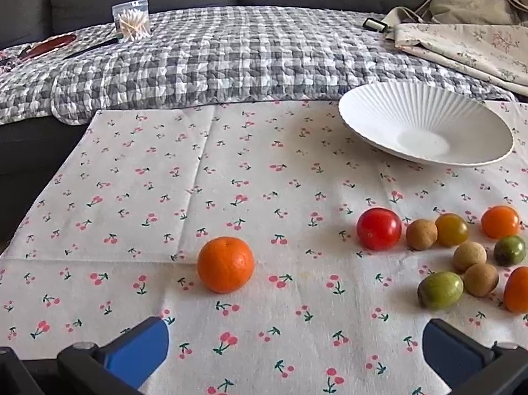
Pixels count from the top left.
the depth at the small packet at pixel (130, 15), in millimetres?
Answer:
605
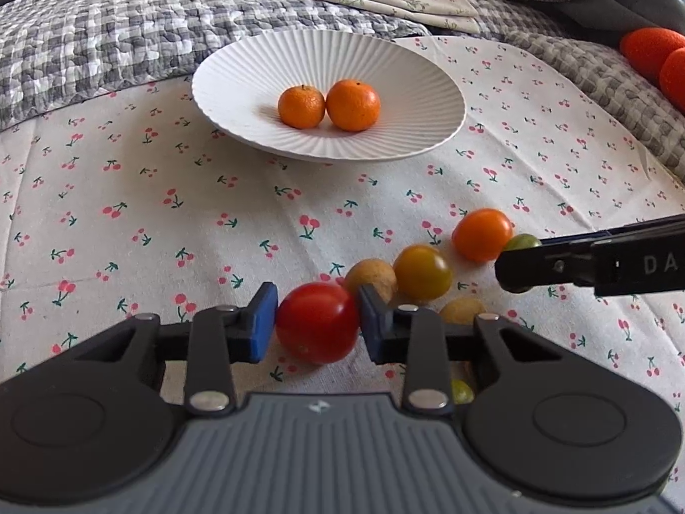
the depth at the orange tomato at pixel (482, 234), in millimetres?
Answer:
199
